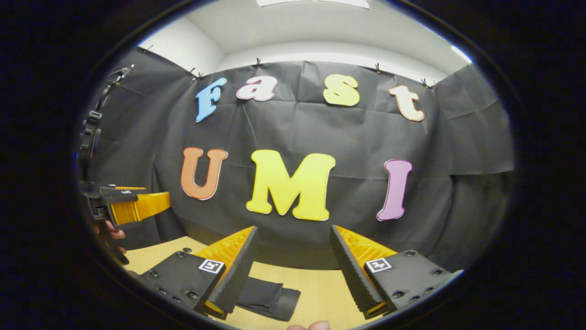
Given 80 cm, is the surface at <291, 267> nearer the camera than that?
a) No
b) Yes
b

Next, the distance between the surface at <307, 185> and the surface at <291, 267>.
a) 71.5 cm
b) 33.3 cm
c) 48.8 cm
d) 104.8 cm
c

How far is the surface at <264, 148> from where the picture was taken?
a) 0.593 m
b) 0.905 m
a

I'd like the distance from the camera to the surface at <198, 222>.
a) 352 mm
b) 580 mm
b

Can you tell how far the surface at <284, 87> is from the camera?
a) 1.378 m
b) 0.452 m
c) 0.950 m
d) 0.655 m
d

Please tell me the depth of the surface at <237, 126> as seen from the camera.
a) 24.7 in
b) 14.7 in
a

